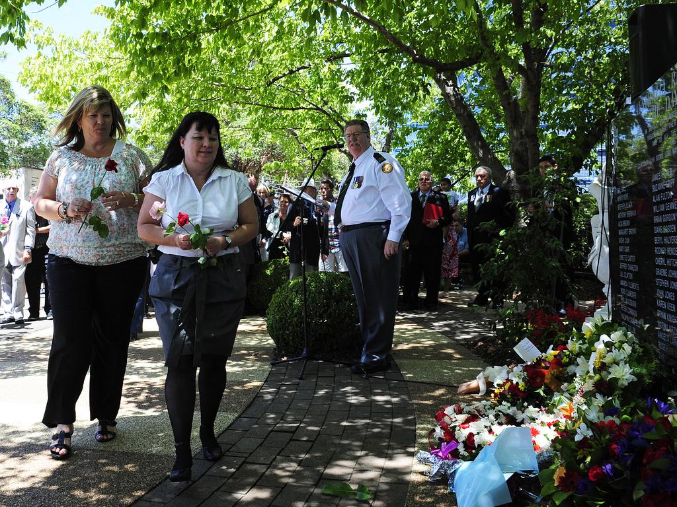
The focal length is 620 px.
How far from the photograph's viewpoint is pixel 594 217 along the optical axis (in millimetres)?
5055

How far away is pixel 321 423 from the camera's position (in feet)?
14.1

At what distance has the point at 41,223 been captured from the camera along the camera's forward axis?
10328 millimetres

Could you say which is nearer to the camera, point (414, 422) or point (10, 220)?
point (414, 422)

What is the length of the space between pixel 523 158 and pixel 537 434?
737 cm

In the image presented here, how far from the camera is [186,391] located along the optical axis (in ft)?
11.2

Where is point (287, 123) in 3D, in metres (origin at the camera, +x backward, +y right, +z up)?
(-17.36, -1.41, 3.62)

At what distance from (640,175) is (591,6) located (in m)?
9.33

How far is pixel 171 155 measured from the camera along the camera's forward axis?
3721 mm

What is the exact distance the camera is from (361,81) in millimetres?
10703

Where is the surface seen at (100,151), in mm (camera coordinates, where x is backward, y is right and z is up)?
(-4117, -1577, 676)

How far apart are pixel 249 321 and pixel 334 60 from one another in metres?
7.05

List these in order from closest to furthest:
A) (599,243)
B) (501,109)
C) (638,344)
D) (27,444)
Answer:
(638,344), (27,444), (599,243), (501,109)

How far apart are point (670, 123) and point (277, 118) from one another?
554 inches

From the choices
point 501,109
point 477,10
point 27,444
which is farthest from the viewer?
point 501,109

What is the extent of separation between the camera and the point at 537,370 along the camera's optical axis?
3.91 metres

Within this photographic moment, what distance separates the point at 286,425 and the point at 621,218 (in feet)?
8.52

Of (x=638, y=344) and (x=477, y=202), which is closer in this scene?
(x=638, y=344)

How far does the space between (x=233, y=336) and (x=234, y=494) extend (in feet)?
2.81

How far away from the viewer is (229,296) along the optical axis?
11.6 feet

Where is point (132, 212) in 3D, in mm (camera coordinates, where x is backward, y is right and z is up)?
(-4113, -1361, 273)

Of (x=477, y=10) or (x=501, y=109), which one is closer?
(x=477, y=10)

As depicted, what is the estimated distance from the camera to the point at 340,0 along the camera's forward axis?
864 cm
